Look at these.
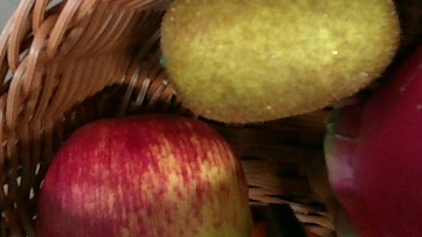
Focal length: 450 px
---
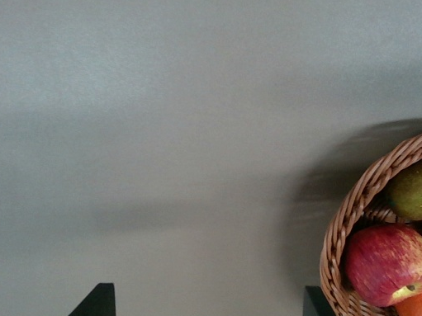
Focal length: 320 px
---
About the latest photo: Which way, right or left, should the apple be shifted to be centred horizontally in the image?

left

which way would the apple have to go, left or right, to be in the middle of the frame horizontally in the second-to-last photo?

right

